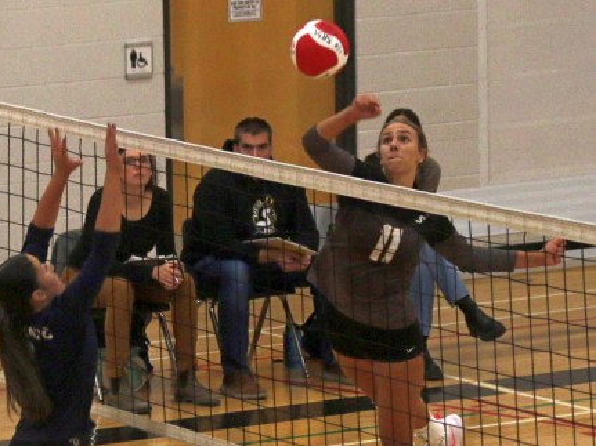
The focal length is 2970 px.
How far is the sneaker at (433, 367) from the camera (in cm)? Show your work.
Opposite edges: (427, 348), (428, 382)
Actual span across the line of sight ≈ 21.0 cm
Span in pixels = √((428 - 427)² + (382 - 348)²) = 34 px
Depth = focal length × actual span / span in pixels = 2970 × 21.0 / 34 = 1834.4 cm
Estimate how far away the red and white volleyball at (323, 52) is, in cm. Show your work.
Opposite edges: (290, 49), (350, 49)
Actual span across the line of sight ≈ 28.8 cm
Span in pixels = 350 - 290 = 60 px
Depth = focal length × actual span / span in pixels = 2970 × 28.8 / 60 = 1425.6 cm
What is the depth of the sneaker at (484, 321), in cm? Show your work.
Opposite edges: (457, 302), (499, 338)
Actual span across the line of sight ≈ 36.3 cm
Span in pixels = √((499 - 457)² + (338 - 302)²) = 55 px
Depth = focal length × actual span / span in pixels = 2970 × 36.3 / 55 = 1960.2 cm
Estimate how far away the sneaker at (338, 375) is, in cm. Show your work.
Opposite edges: (321, 379), (349, 379)
Actual span across the line of sight ≈ 18.0 cm
Span in pixels = 349 - 321 = 28 px
Depth = focal length × actual span / span in pixels = 2970 × 18.0 / 28 = 1909.3 cm
